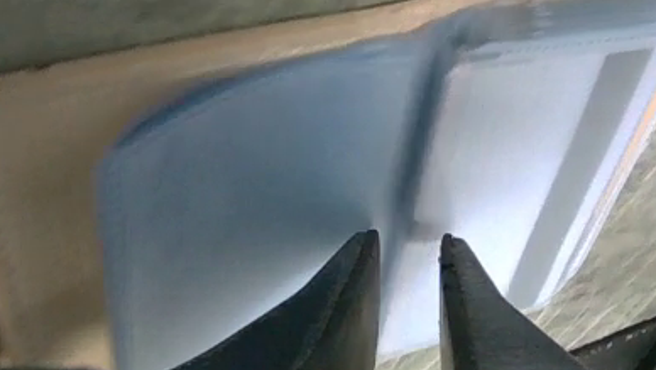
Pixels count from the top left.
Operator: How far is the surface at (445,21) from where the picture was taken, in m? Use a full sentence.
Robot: The surface at (445,21) sits 0.131 m from the camera.
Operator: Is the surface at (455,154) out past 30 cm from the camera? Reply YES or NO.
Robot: NO
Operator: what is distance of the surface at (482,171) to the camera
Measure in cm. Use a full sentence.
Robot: The camera is separated from the surface at (482,171) by 14.6 cm.
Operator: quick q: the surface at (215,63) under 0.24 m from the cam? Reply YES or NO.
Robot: YES
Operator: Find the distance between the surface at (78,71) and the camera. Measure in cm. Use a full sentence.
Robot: The surface at (78,71) appears at a camera distance of 10.3 cm.
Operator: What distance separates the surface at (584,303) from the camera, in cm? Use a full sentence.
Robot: The estimated depth of the surface at (584,303) from the camera is 29.0 cm.
